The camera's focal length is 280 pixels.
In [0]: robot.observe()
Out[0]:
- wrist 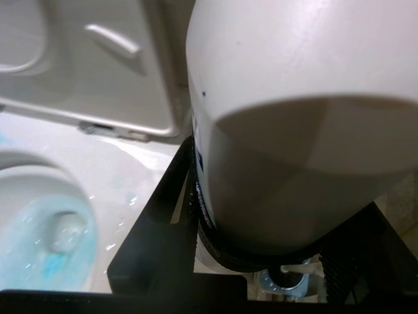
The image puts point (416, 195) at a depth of 0.80 metres.
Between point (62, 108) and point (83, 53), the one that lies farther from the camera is point (62, 108).
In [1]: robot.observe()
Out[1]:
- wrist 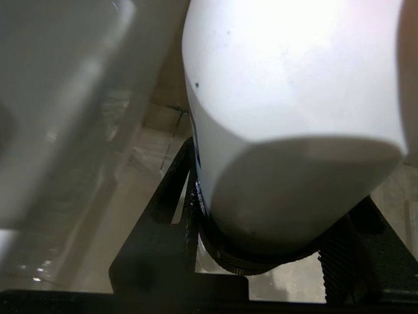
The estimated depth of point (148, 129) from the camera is 0.61 metres.
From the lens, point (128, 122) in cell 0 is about 0.39 metres away.
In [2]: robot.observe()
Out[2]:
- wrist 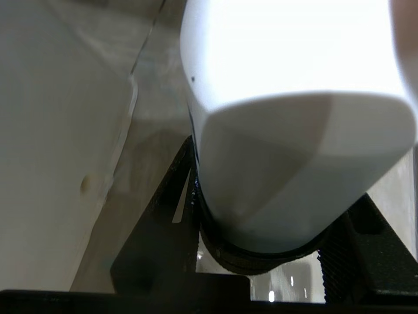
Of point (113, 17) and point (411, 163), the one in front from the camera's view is point (411, 163).
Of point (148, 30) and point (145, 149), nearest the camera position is point (145, 149).
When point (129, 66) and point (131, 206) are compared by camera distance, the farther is point (129, 66).
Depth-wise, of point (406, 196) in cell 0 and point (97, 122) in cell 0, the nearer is point (97, 122) in cell 0.
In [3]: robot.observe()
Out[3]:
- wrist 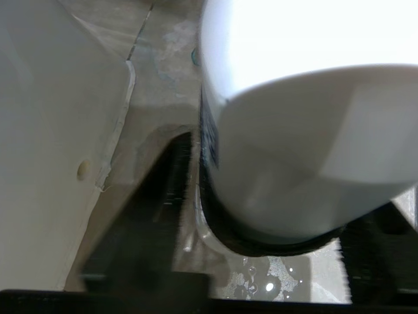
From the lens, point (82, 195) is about 0.24 metres away.
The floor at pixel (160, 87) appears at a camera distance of 0.32 metres.
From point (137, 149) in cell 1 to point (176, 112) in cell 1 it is 0.12 metres.
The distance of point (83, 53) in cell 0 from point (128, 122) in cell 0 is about 0.11 metres.
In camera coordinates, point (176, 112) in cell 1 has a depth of 0.63 metres.
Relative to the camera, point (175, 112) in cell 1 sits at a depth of 0.63 metres.
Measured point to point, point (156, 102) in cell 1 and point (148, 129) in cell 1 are 0.07 metres apart.
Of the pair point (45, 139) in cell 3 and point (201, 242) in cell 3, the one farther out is point (201, 242) in cell 3.
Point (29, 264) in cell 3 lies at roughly 0.19 metres from the camera.
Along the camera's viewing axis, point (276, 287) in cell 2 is 0.26 metres out.
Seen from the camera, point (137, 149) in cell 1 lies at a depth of 0.59 metres.
